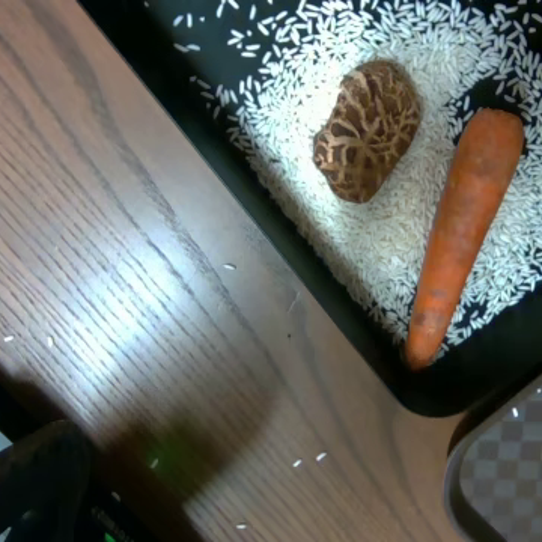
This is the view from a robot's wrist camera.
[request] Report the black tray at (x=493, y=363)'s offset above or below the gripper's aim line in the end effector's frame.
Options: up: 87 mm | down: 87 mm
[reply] down: 87 mm
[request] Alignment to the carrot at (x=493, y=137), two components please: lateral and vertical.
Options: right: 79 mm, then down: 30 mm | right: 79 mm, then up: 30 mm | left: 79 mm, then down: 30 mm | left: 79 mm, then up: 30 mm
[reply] right: 79 mm, then up: 30 mm
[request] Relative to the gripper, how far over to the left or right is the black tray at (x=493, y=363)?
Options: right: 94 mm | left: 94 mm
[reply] right: 94 mm
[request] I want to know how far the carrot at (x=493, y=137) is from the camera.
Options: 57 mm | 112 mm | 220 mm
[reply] 220 mm
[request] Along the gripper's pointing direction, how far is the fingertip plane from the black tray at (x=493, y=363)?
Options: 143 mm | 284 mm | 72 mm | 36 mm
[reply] 143 mm
